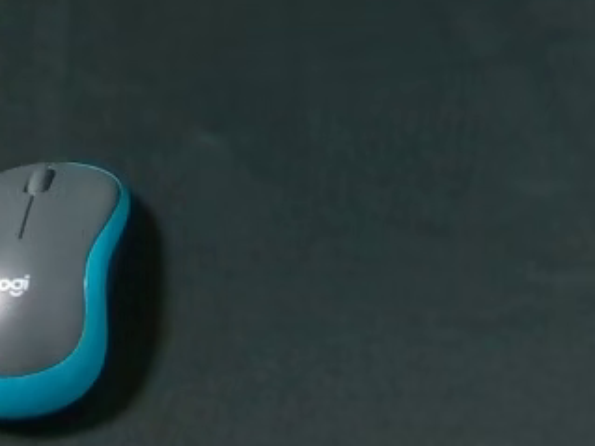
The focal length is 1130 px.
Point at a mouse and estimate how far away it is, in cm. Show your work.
Location: (36, 228)
Edge pixels: (6, 418), (48, 164)
Size in pixels = sqrt((48 - 6)^2 + (418 - 164)^2) = 257 px
True size ≈ 8.7 cm
Depth = focal length * true size / size in pixels = 1130 * 8.7 / 257 = 38.3 cm
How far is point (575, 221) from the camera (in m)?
0.42
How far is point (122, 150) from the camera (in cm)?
44.0
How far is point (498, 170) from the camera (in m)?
0.44
